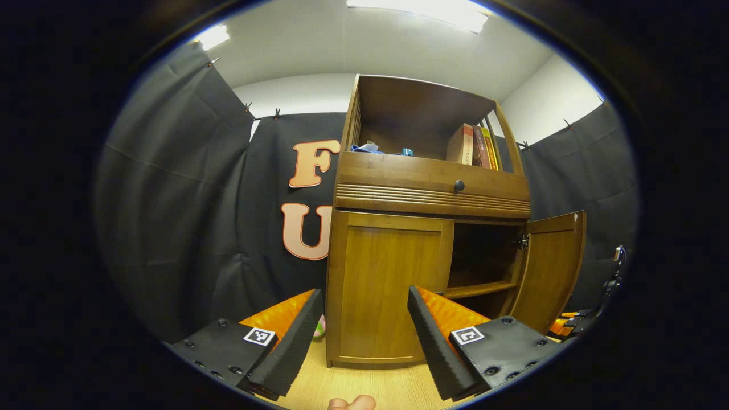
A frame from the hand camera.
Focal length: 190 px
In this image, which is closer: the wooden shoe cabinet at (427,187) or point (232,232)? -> the wooden shoe cabinet at (427,187)
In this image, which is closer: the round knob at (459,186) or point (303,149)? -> the round knob at (459,186)
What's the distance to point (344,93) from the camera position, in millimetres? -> 1179 mm
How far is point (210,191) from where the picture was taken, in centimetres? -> 64.7 cm
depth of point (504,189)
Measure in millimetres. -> 394 mm
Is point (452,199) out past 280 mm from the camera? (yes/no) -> yes
